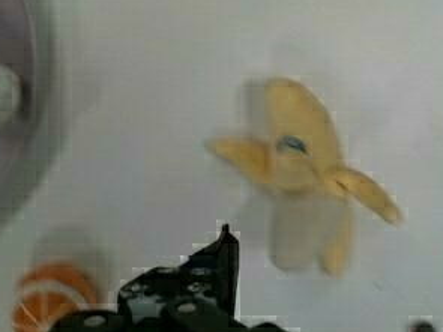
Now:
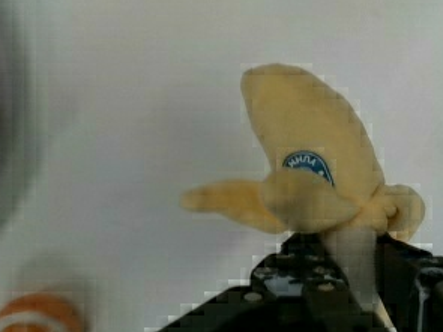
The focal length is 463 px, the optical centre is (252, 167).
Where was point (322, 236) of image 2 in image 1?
moved
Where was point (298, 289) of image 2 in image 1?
on the gripper
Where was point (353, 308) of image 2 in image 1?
on the gripper
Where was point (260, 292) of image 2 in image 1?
on the gripper
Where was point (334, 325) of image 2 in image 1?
on the gripper
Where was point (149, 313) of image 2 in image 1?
hidden
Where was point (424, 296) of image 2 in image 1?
on the gripper
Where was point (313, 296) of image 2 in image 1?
on the gripper
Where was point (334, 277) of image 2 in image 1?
on the gripper
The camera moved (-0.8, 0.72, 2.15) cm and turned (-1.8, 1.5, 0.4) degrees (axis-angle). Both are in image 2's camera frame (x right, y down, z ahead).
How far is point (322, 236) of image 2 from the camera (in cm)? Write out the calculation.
Match in image 1: it moved, so can't triangulate
Depth ≈ 16.8 cm
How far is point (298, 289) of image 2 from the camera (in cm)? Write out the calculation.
Match in image 1: it moves with the camera, so can't triangulate
Depth ≈ 11.5 cm
